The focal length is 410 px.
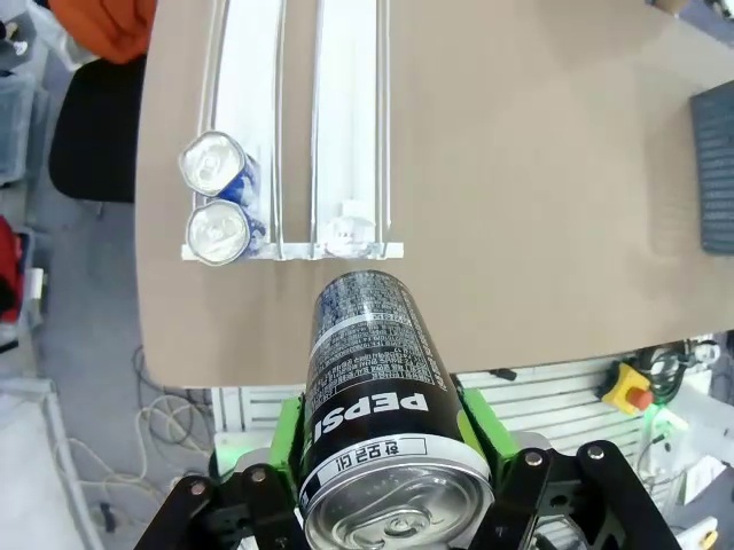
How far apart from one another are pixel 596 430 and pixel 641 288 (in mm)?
335

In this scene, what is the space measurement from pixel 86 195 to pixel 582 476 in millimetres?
1119

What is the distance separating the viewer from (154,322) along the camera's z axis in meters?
0.436

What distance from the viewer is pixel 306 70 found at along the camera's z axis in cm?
42.5

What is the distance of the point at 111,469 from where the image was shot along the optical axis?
131.0 cm

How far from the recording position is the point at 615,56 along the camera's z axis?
486 millimetres

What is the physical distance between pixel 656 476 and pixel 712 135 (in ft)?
2.418

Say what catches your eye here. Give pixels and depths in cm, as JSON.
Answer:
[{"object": "black Pepsi can", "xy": [374, 378], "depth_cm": 12.5}]

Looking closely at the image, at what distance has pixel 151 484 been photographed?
1340 mm

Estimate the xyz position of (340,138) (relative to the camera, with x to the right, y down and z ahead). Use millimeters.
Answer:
(-39, -176, 439)

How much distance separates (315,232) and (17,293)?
1.286 metres

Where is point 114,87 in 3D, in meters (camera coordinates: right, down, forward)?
(-0.659, -0.525, 0.808)

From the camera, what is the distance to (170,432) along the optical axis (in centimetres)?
133.6

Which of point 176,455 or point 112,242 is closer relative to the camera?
point 112,242

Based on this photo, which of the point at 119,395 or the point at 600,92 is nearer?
the point at 600,92

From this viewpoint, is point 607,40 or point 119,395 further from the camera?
point 119,395

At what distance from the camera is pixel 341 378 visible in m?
0.131

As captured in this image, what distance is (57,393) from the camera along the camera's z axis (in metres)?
1.251
